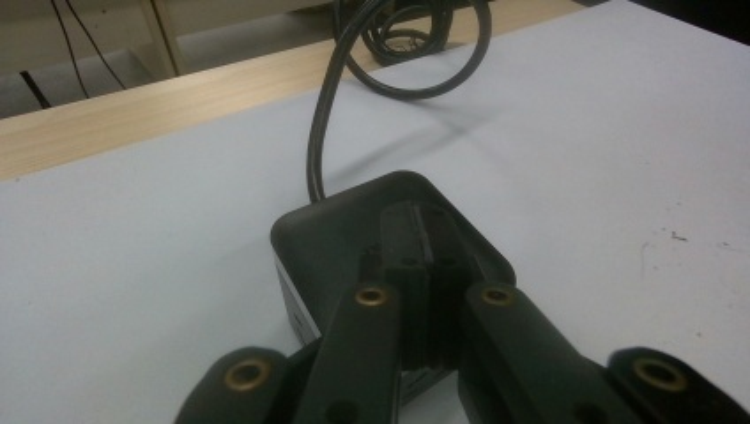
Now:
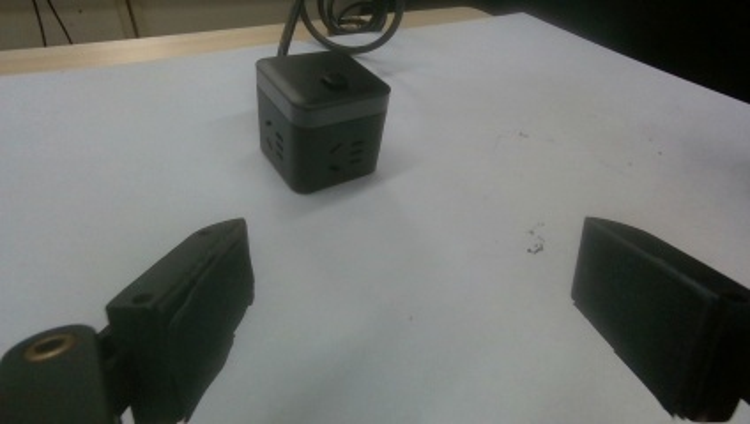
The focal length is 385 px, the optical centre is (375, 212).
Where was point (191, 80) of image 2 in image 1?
[191, 175]
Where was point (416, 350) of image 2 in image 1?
out of view
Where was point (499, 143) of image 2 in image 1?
[648, 261]
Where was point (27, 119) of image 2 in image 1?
out of view
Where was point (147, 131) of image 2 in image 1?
[121, 292]
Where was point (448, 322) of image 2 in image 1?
out of view
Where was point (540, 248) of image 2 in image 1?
out of view
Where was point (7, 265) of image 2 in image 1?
out of view
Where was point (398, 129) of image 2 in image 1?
hidden
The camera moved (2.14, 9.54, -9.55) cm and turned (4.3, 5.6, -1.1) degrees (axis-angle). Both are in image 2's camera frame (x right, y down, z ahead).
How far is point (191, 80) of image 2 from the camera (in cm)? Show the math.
Same point in image 1: (191, 175)
Lens distortion: small
Corrected for the turn = (191, 175) rotated by (-4.3, -5.6, 1.1) degrees = (144, 199)
Disparity in y = 199 - 80 = 119 px
Pixels from centre = 199 - 212 = -13 px
Depth = (focal length * move down - pixels from centre * move ahead) / disparity = (385 * 9.54 - (-13) * (-9.55)) / 119 = (3672.9 - 124.15) / 119 = 3548.75 / 119 = 29.8 cm
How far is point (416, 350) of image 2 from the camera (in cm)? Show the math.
Same point in image 1: out of view, so can't triangulate
Depth by eye: about 16.4 cm
